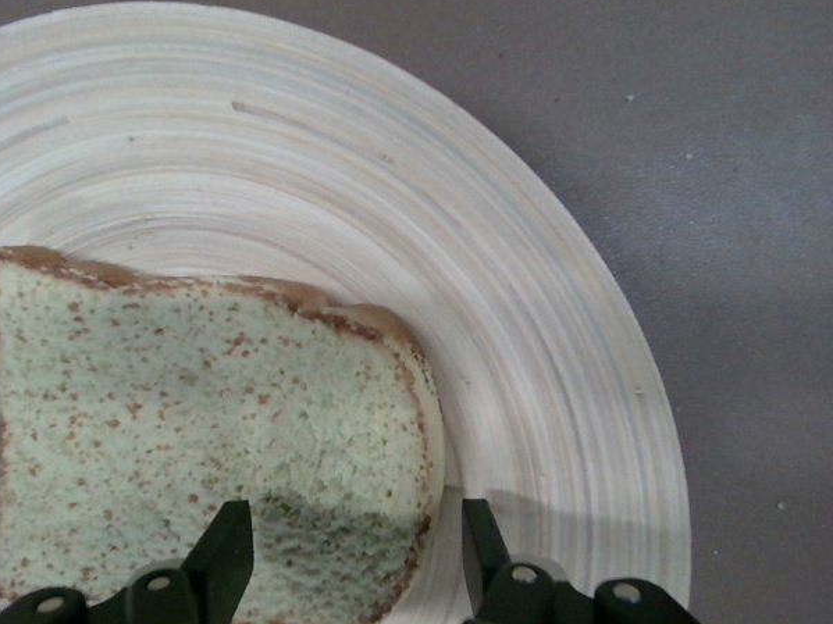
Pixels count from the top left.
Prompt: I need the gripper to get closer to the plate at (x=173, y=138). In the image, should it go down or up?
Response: Up.

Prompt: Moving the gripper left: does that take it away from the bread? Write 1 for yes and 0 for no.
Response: 0

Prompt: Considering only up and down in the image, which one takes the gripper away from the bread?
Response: Down.

